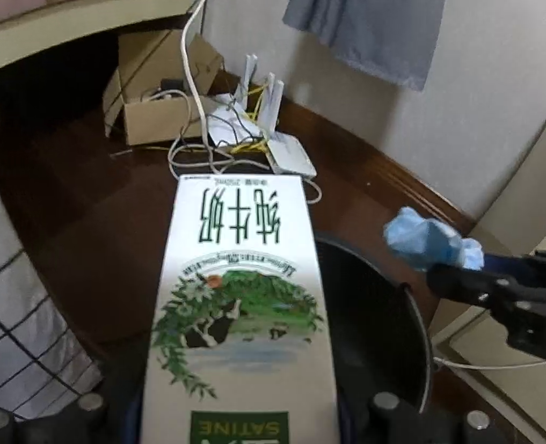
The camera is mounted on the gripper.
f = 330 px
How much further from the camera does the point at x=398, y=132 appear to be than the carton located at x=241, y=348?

26.1 in

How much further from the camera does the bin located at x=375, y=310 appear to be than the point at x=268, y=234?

8.5 in

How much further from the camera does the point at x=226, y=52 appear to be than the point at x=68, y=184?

11.6 in

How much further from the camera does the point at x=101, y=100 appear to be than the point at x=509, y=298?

28.9 in

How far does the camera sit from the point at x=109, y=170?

26.0 in

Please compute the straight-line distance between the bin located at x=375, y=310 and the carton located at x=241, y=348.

11.0 in

